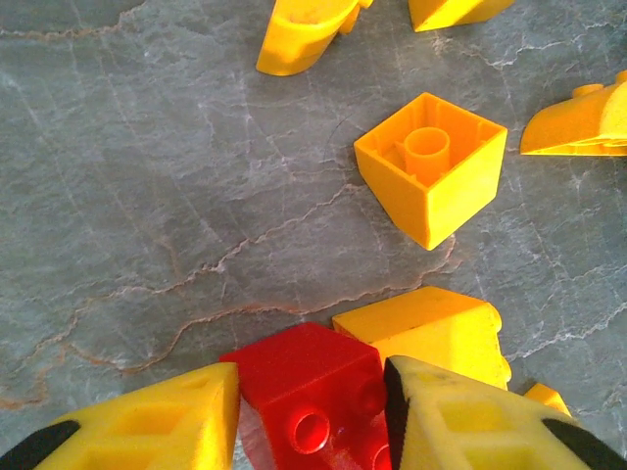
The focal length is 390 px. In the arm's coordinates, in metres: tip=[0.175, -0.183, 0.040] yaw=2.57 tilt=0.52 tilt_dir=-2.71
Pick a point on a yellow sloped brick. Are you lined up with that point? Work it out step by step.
Yellow sloped brick: at (431, 327)
Spot straight below the gripper: (313, 378)
Gap right in the picture ~ 0.033 m
Gap up in the picture ~ 0.009 m
Picture right, in the arm's axes = (cos(yaw), sin(yaw)) = (cos(2.57), sin(2.57)) = (-0.841, 0.541)
Picture up, in the arm's axes = (-sin(yaw), cos(yaw)) = (-0.541, -0.841)
Move = gap right * picture right + gap up * picture up = 0.033 * (-0.841, 0.541) + 0.009 * (-0.541, -0.841) = (-0.033, 0.010) m
Goal = tip + move = (0.175, -0.183) + (-0.033, 0.010) = (0.142, -0.173) m
Length of the move = sqrt((-0.033)**2 + 0.010**2) = 0.034 m
Lined up (within 0.02 m)? 0.034 >= 0.02, so no
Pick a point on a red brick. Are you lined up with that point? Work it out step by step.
Red brick: at (308, 401)
Spot straight below the gripper: (313, 378)
Gap right in the picture ~ -0.004 m
Gap up in the picture ~ 0.000 m
Picture right, in the arm's axes = (cos(yaw), sin(yaw)) = (cos(2.57), sin(2.57)) = (-0.841, 0.541)
Picture up, in the arm's axes = (-sin(yaw), cos(yaw)) = (-0.541, -0.841)
Move = gap right * picture right + gap up * picture up = -0.004 * (-0.841, 0.541) + 0.000 * (-0.541, -0.841) = (0.003, -0.002) m
Goal = tip + move = (0.175, -0.183) + (0.003, -0.002) = (0.178, -0.185) m
Length of the move = sqrt(0.003**2 + (-0.002)**2) = 0.004 m
Lined up (within 0.02 m)? 0.004 < 0.02, so yes
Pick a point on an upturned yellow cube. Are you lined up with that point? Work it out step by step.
Upturned yellow cube: at (431, 166)
Spot straight below the gripper: (313, 378)
Gap right in the picture ~ 0.039 m
Gap up in the picture ~ 0.054 m
Picture right, in the arm's axes = (cos(yaw), sin(yaw)) = (cos(2.57), sin(2.57)) = (-0.841, 0.541)
Picture up, in the arm's axes = (-sin(yaw), cos(yaw)) = (-0.541, -0.841)
Move = gap right * picture right + gap up * picture up = 0.039 * (-0.841, 0.541) + 0.054 * (-0.541, -0.841) = (-0.062, -0.024) m
Goal = tip + move = (0.175, -0.183) + (-0.062, -0.024) = (0.113, -0.207) m
Length of the move = sqrt((-0.062)**2 + (-0.024)**2) = 0.066 m
Lined up (within 0.02 m)? 0.066 >= 0.02, so no
